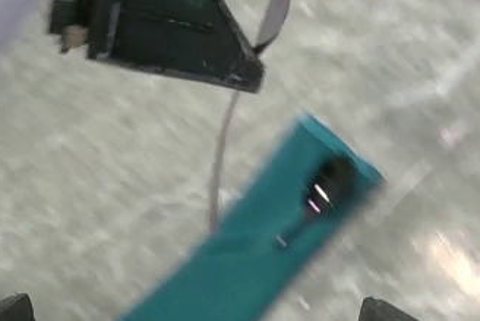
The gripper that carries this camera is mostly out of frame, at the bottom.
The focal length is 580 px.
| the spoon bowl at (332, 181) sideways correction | right 9 cm |
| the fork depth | 51 cm |
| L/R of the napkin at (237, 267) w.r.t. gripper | right |
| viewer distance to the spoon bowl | 42 cm |
